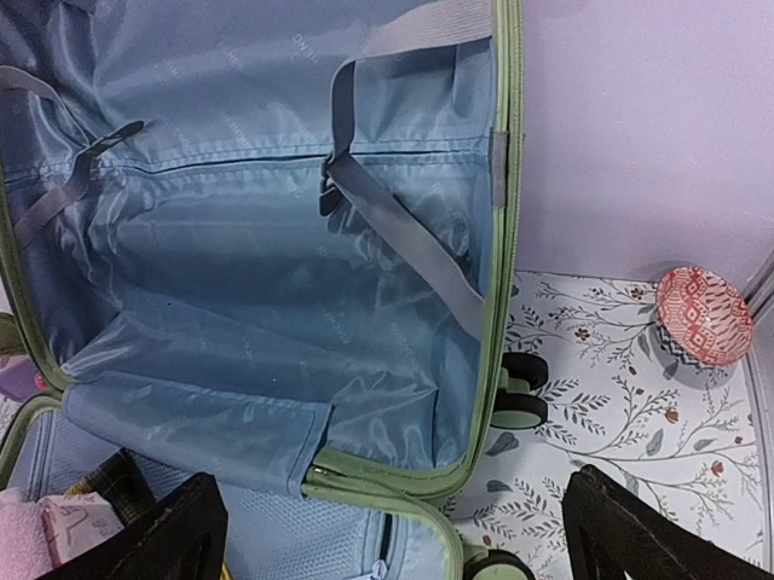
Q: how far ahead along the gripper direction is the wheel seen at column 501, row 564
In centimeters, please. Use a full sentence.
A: The axial distance from the jaws to the wheel seen at column 501, row 564 is 5.4 centimeters.
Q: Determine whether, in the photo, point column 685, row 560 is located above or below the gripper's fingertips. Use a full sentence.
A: Point column 685, row 560 appears below the gripper's fingertips in the photo.
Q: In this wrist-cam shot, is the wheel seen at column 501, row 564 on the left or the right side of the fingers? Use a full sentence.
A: To bring the tool in line with the wheel seen at column 501, row 564, nudge it right.
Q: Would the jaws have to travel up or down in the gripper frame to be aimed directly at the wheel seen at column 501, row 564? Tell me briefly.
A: Go down.
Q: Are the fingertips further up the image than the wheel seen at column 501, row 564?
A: Yes.
